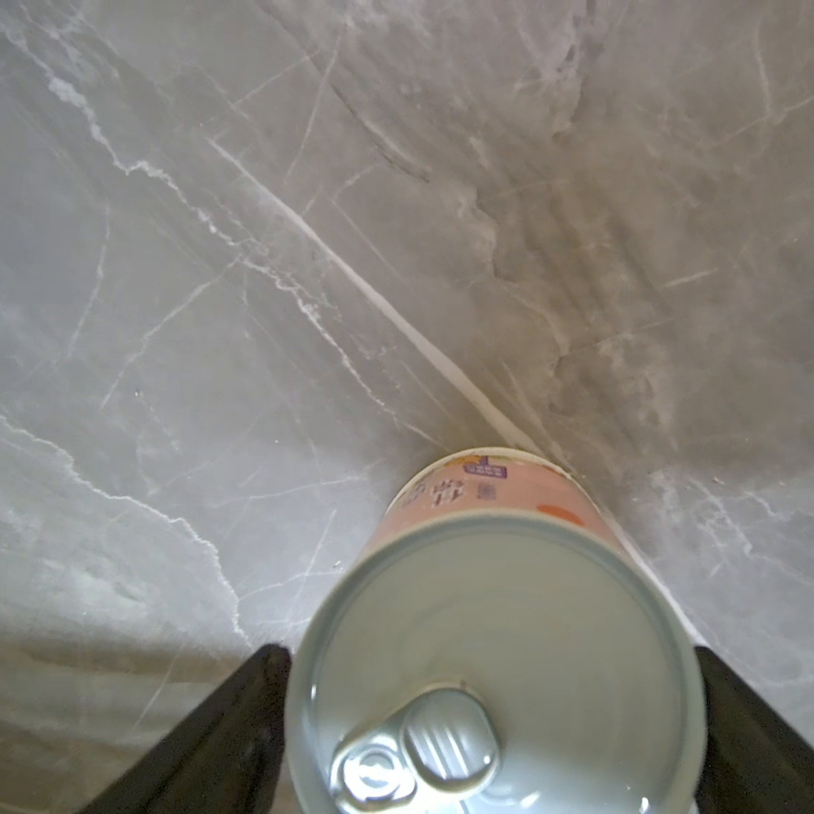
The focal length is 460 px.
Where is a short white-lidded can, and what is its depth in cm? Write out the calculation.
Location: (496, 680)
Opposite edges: (306, 631), (684, 631)
Apparent size = 684 − 306 = 378 px
Physical size ≈ 6.8 cm
Depth = focal length × physical size / apparent size = 460 × 6.8 / 378 = 8.3 cm
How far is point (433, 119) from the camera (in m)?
0.134
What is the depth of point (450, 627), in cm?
8.3
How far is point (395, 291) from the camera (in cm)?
13.9
